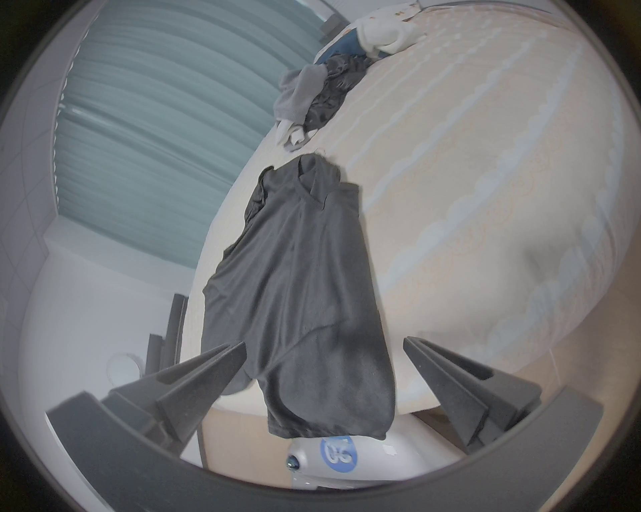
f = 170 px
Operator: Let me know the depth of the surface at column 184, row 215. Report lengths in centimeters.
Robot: 167.2 cm.
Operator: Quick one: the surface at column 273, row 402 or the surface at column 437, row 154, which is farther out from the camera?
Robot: The surface at column 273, row 402.
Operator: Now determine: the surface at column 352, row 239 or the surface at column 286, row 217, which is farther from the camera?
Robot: The surface at column 286, row 217.
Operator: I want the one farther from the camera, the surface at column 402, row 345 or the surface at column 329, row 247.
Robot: The surface at column 329, row 247.
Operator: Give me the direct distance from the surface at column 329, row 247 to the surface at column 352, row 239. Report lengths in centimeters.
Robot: 2.6 cm.
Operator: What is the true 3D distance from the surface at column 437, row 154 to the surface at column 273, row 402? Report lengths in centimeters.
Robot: 29.9 cm.
